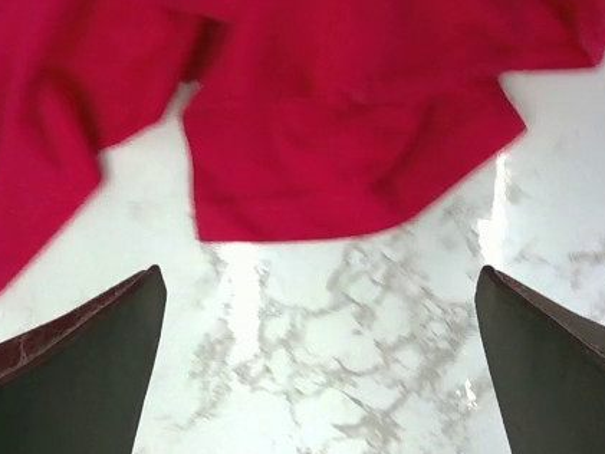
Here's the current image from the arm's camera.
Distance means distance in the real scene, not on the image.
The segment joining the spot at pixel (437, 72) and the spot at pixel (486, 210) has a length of 66 mm.
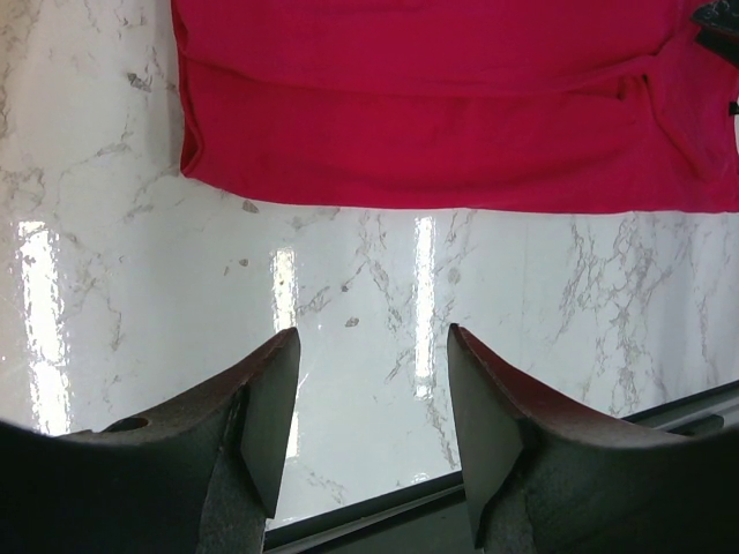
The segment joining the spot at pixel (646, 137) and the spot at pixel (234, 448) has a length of 502 mm.
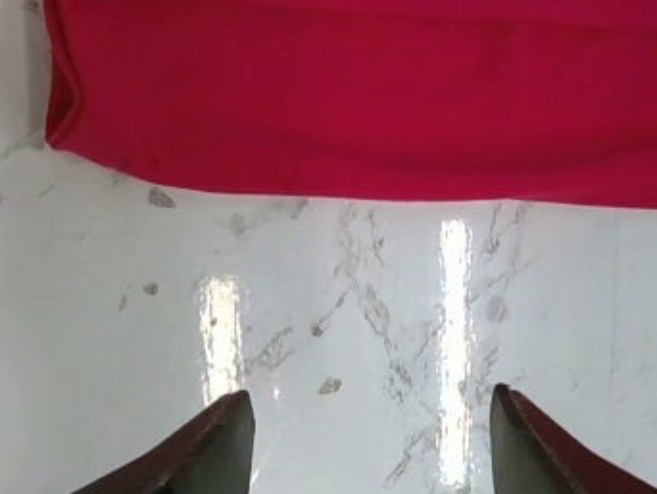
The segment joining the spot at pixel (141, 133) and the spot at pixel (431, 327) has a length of 151 mm.
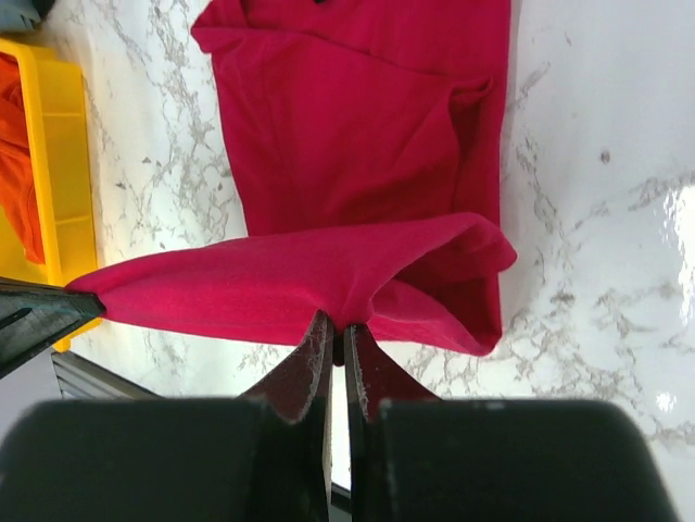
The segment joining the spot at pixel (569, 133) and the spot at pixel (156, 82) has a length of 362 mm.
